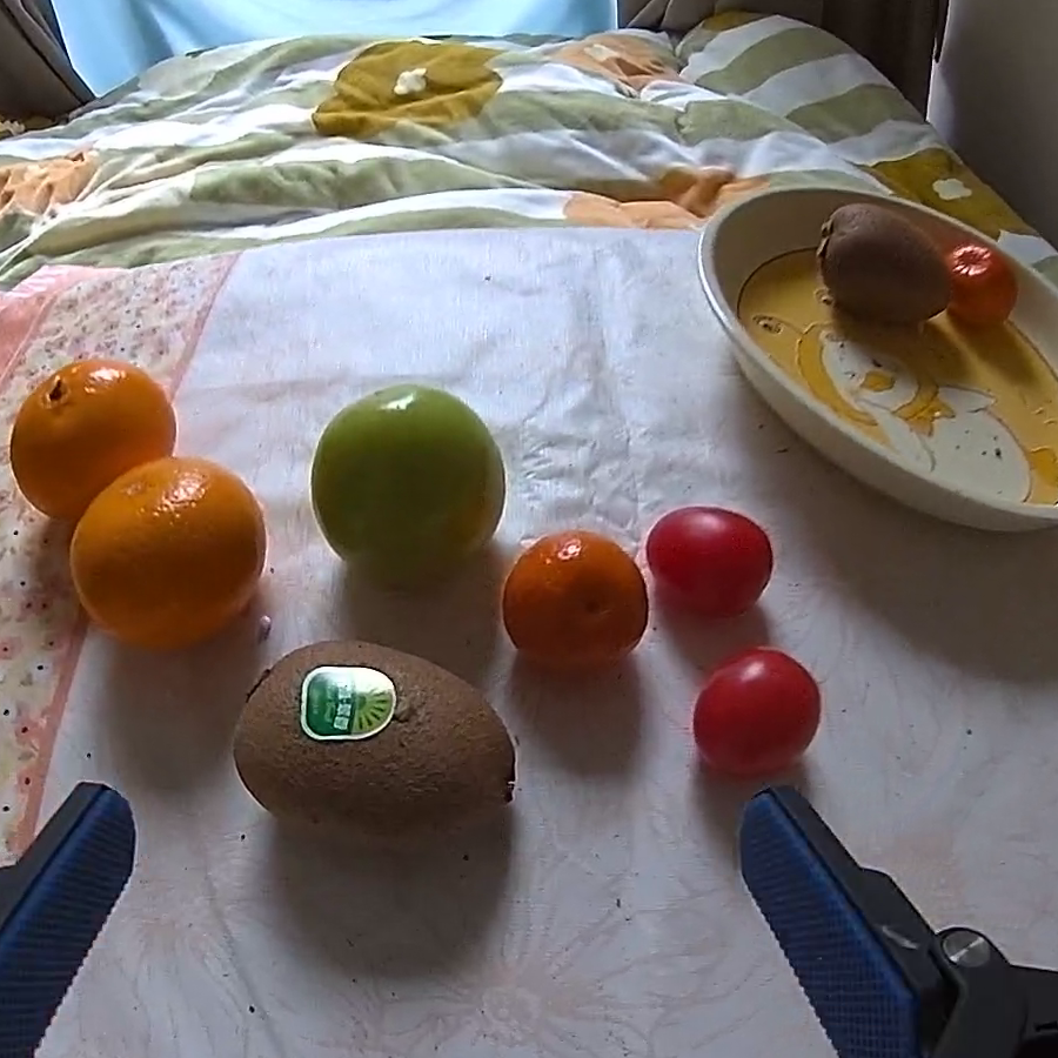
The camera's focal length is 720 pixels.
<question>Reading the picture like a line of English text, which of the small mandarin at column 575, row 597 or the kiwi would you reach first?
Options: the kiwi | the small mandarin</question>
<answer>the small mandarin</answer>
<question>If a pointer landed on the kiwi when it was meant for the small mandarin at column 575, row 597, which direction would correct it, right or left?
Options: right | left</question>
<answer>left</answer>
